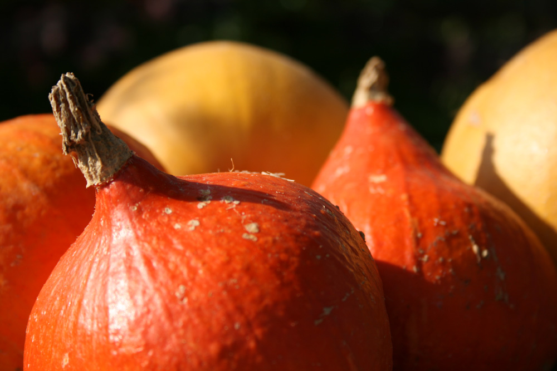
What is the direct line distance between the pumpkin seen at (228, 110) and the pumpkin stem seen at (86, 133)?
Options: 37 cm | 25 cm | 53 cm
25 cm
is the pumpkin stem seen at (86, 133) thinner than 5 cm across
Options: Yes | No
Yes
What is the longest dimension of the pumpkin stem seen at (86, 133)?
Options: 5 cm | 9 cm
5 cm
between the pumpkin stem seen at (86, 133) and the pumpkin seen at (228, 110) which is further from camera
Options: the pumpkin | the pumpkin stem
the pumpkin
